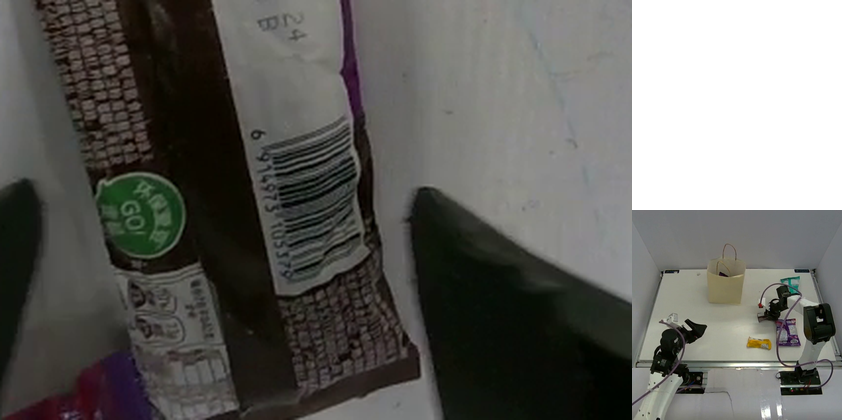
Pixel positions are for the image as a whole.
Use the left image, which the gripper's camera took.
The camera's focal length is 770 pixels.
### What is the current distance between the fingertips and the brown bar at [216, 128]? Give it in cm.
2.6

